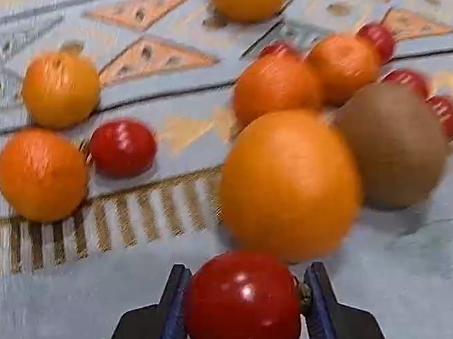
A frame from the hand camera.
Can the hand, opened 120 mm, get around the large orange at pixel (292, 184)? (yes/no) Answer: yes
What depth would a depth sensor at the camera report for the cherry tomato at pixel (243, 319)? Measure in millimetres. Roughly is fine. Answer: 99 mm
Straight-line distance, the large orange at pixel (292, 184) to the cherry tomato at pixel (243, 319)? Measure in millimetres. Roughly is fine. Answer: 54 mm
